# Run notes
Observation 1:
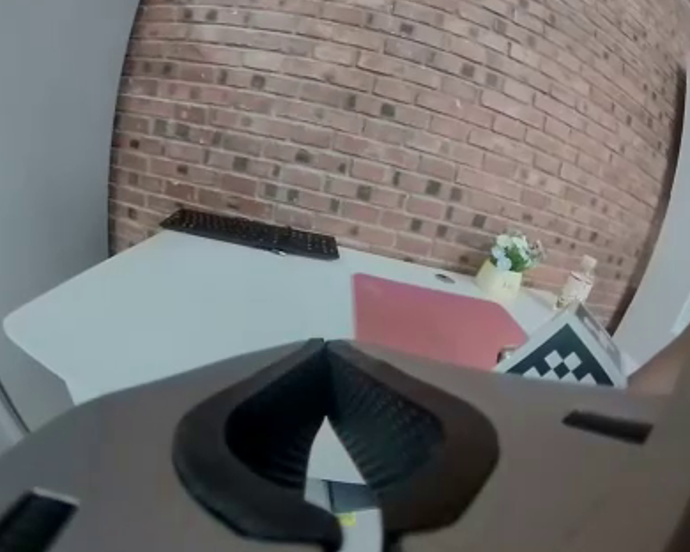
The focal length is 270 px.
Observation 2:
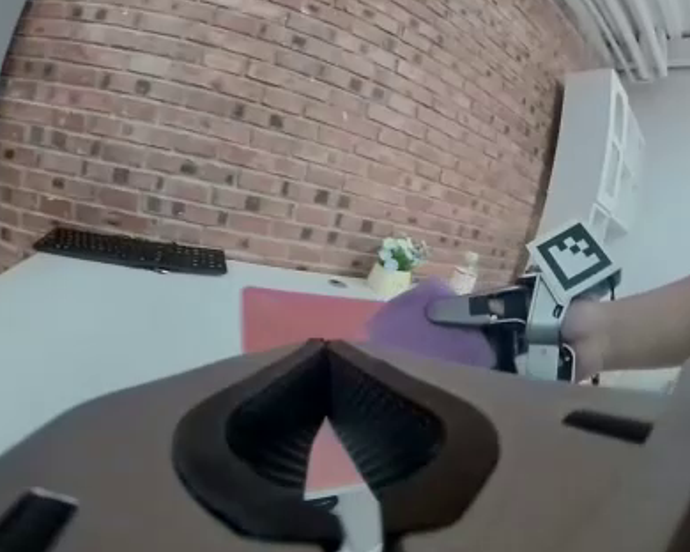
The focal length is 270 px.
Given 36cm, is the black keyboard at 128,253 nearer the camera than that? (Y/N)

N

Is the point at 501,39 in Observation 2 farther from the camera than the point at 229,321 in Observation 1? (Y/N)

Y

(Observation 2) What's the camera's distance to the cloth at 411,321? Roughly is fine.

32cm

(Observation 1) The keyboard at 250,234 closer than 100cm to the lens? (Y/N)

Y

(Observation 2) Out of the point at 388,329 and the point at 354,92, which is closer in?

The point at 388,329

